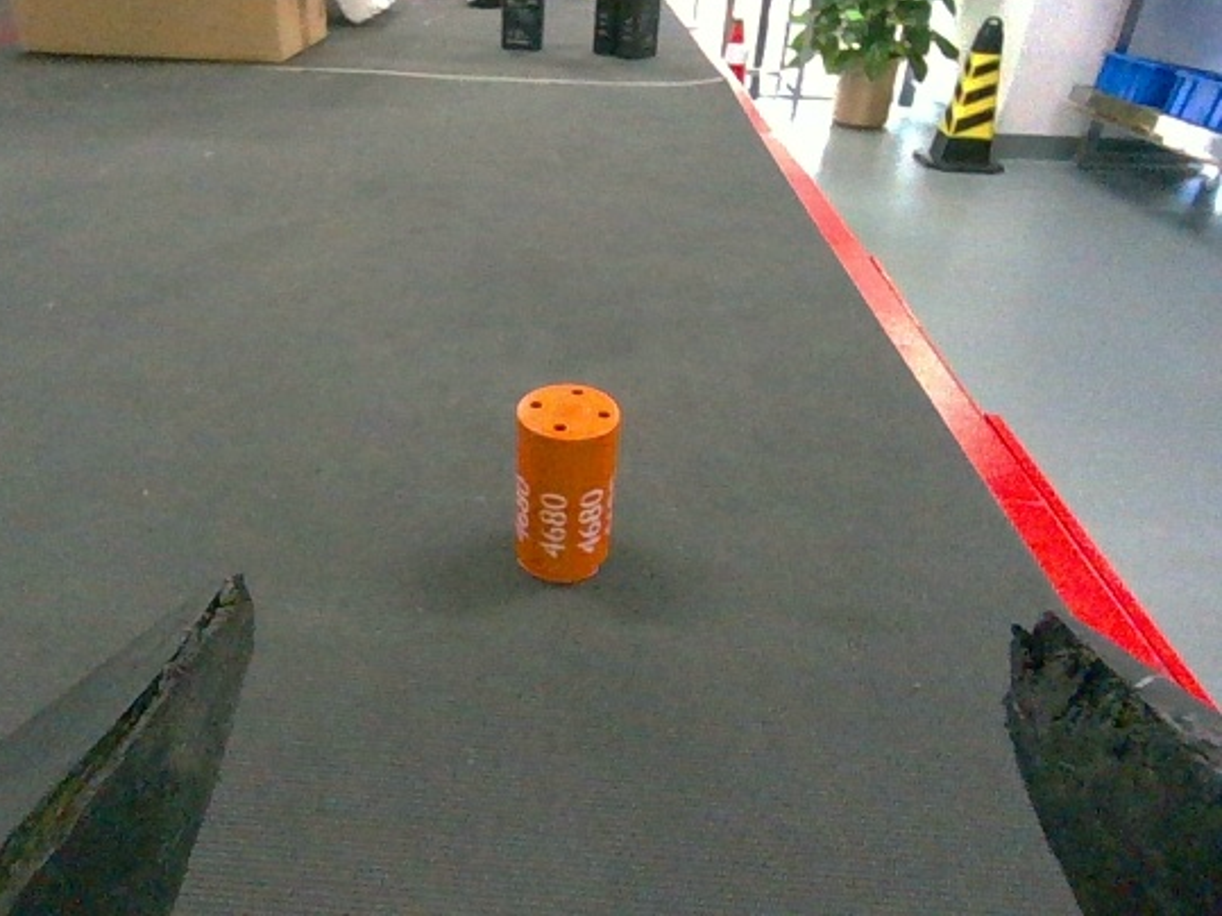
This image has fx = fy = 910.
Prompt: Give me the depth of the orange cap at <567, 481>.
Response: Somewhere near 0.379 m.

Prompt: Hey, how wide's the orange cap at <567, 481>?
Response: Somewhere near 0.043 m.

